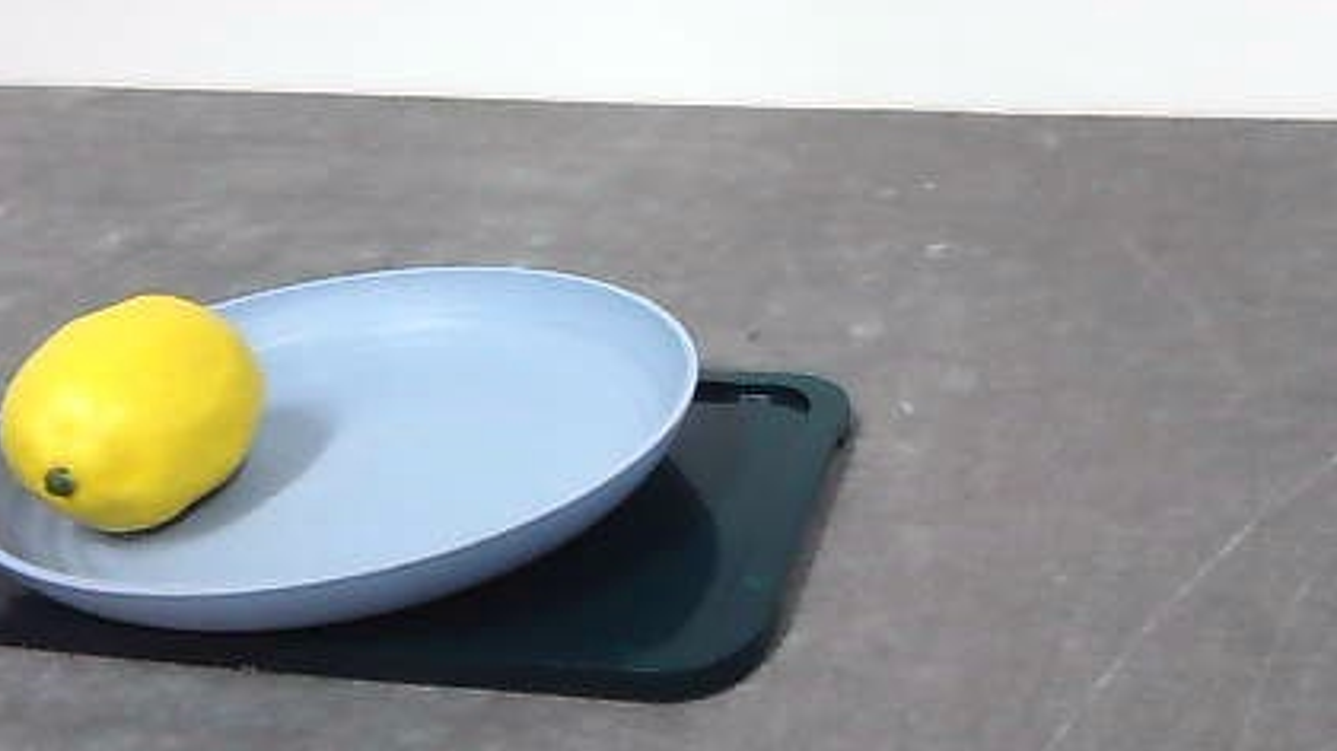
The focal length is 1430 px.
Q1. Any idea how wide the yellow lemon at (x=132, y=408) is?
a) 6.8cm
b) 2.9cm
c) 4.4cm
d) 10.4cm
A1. a

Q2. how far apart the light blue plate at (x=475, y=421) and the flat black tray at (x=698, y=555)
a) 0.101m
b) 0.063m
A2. a

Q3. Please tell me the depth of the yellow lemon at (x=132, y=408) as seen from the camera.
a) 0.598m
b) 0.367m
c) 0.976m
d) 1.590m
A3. b

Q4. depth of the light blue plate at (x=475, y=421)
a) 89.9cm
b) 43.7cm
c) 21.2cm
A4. b

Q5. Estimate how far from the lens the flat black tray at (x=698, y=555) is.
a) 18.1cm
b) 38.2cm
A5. b

